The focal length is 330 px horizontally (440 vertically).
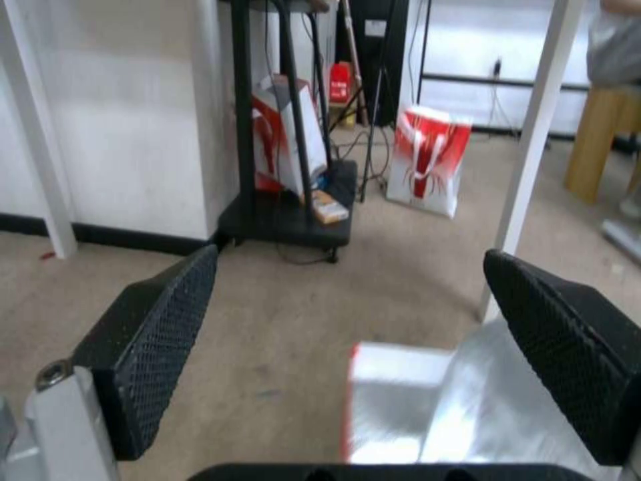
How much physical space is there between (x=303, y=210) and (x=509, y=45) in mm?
2308

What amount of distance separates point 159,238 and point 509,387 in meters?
0.965

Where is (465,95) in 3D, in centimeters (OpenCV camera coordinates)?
(116.1, -88.7, 263.6)

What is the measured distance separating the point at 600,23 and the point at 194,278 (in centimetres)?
203.9

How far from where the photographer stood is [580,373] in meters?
0.079

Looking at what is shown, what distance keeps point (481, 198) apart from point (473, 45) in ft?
4.796

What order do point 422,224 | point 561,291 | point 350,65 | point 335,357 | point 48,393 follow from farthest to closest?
point 350,65, point 422,224, point 335,357, point 561,291, point 48,393

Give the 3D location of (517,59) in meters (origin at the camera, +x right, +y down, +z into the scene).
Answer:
(1.522, -1.064, 2.522)

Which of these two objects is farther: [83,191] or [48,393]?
[83,191]

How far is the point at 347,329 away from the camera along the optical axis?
80.0 centimetres

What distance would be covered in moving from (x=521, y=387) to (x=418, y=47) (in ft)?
8.564

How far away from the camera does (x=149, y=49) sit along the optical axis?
0.820m

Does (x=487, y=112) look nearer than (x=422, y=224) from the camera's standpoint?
No

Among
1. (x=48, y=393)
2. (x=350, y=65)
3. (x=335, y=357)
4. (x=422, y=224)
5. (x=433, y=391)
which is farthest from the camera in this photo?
(x=350, y=65)

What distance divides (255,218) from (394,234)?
506mm

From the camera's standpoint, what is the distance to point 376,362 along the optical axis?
294mm

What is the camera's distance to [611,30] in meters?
1.440

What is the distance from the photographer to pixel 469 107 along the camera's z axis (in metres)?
2.665

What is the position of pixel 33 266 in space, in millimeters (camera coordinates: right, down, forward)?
(-830, 56, 924)

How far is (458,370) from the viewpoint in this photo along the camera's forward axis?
306mm

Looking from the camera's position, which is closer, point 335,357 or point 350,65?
point 335,357

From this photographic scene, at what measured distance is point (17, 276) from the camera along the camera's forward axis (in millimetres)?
889

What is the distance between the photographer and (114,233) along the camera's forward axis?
1008 millimetres
